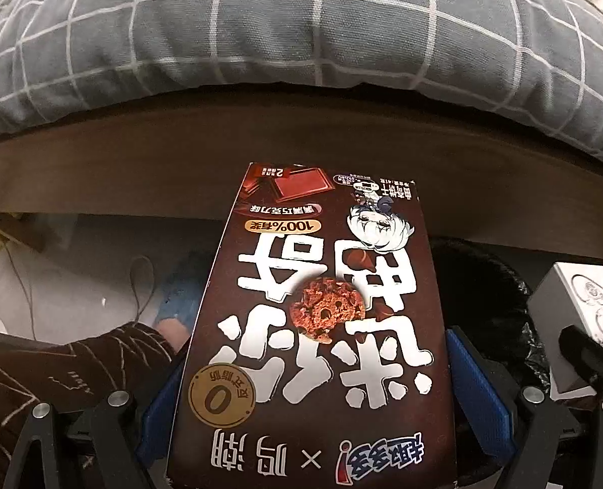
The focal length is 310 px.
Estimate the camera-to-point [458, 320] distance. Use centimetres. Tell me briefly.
Its depth is about 37.6 centimeters.

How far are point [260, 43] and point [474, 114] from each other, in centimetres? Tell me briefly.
approx 13.8 centimeters

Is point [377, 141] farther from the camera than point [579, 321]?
yep

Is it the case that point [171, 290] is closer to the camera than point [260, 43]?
nope

